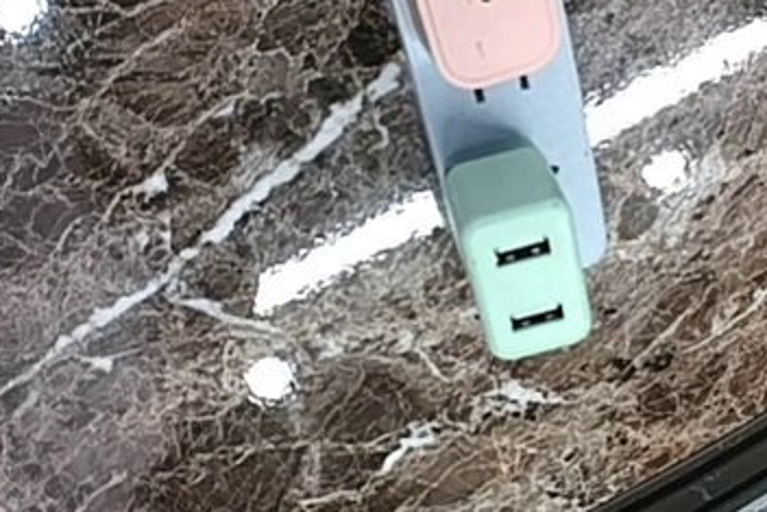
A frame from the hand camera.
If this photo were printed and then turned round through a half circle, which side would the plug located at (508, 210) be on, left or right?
Left
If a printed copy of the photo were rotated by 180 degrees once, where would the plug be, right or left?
Left
